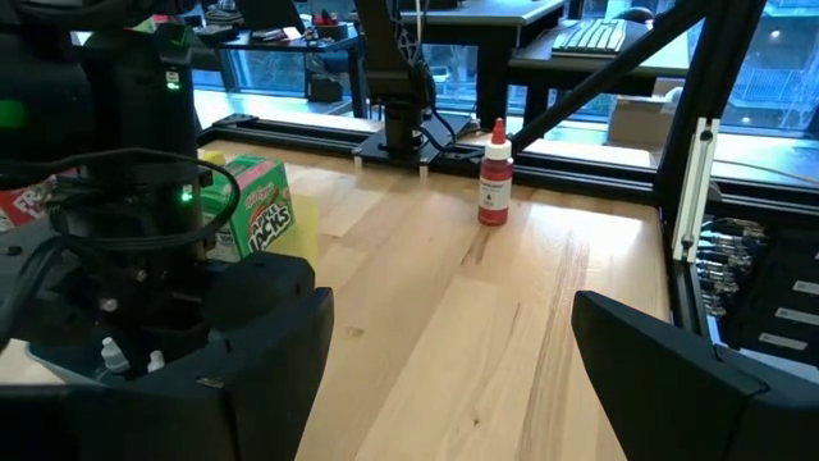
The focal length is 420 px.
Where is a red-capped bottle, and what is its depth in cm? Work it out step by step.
Position in the image: (495, 164)
Endpoints: (493, 225), (498, 120)
Size in the image = sqrt((498 - 493)^2 + (225 - 120)^2) = 105 px
Real size: about 11.7 cm
Distance = focal length * real size / size in the image = 420 * 11.7 / 105 = 46.8 cm
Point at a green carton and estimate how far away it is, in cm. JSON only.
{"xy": [262, 218], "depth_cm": 34.4}
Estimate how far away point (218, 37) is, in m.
2.106
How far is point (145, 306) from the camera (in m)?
0.226
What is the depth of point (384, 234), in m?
0.472
